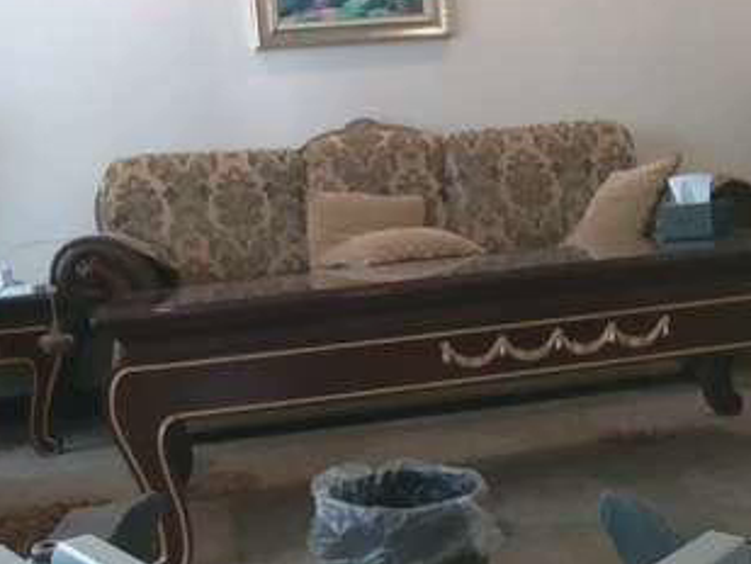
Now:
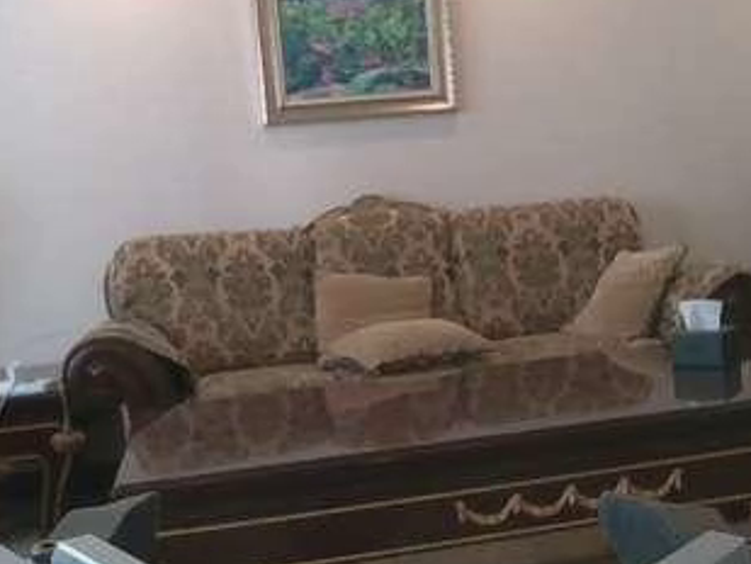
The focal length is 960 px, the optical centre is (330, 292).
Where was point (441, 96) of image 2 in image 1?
[434, 20]
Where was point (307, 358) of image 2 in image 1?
[298, 272]
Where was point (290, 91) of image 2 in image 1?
[282, 14]
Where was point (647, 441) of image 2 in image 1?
[634, 286]
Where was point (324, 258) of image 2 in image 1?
[316, 177]
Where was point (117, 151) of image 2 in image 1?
[109, 74]
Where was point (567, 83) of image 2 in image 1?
[561, 10]
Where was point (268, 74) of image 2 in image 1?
out of view
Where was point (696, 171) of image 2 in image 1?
[690, 99]
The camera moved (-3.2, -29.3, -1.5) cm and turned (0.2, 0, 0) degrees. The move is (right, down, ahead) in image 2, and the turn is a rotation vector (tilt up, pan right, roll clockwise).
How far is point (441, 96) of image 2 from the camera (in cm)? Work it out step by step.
Match in image 1: (434, 20)
Lens distortion: small
Corrected for the turn = (434, 20) rotated by (-0.2, 0, 0) degrees = (434, 24)
Shift in y = 24 − 96 = -72 px
Pixels from centre = 24 − 292 = -268 px
Depth = (focal length × move down − pixels from centre × move ahead) / shift = (960 × (-29.3) − (-268) × (-1.5)) / (-72) = (-28128 − 402) / (-72) = -28530 / (-72) = 396.2 cm
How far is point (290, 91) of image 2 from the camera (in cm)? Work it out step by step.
Match in image 1: (282, 14)
Lens distortion: small
Corrected for the turn = (282, 14) rotated by (-0.2, 0, 0) degrees = (282, 18)
Shift in y = 18 − 91 = -73 px
Pixels from centre = 18 − 292 = -274 px
Depth = (focal length × move down − pixels from centre × move ahead) / shift = (960 × (-29.3) − (-274) × (-1.5)) / (-73) = (-28128 − 411) / (-73) = -28539 / (-73) = 390.9 cm
